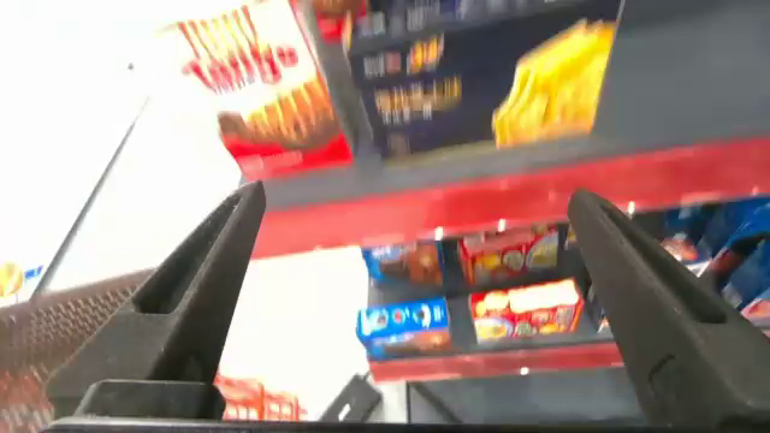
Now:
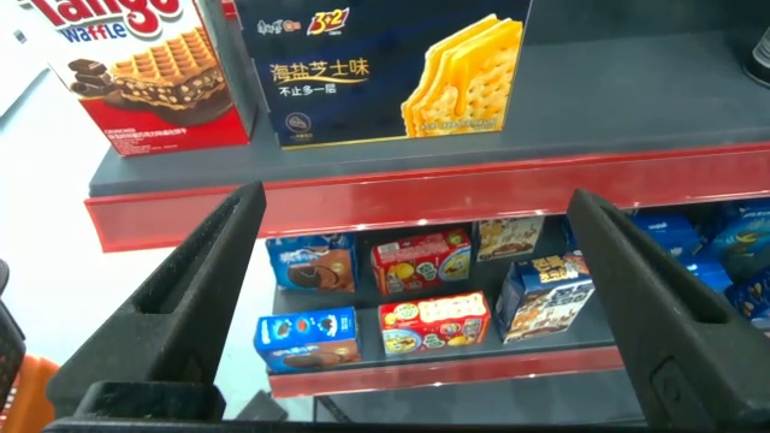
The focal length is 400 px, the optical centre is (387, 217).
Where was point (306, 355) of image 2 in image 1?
[403, 343]
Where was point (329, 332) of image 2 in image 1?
[423, 322]
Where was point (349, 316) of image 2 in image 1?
[441, 307]
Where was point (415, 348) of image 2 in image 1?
[507, 336]
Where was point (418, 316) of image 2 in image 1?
[508, 306]
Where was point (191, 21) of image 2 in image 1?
[307, 66]
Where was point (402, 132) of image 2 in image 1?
[493, 141]
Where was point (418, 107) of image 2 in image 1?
[508, 117]
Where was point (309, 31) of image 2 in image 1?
[408, 64]
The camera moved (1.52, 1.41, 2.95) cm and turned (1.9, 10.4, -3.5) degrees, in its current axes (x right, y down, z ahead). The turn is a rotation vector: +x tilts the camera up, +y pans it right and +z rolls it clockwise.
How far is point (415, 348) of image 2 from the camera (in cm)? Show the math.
Match in image 1: (507, 336)
Lens distortion: small
Corrected for the turn = (507, 336) rotated by (-1.9, -10.4, 3.5) degrees = (424, 351)
Parallax in x = 424 − 415 = 9 px, too small to triangulate
Estimated depth ≈ 55.4 cm
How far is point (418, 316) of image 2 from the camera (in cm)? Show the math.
Match in image 1: (508, 306)
Lens distortion: small
Corrected for the turn = (508, 306) rotated by (-1.9, -10.4, 3.5) degrees = (427, 321)
Parallax in x = 427 − 418 = 9 px, too small to triangulate
Estimated depth ≈ 52.6 cm
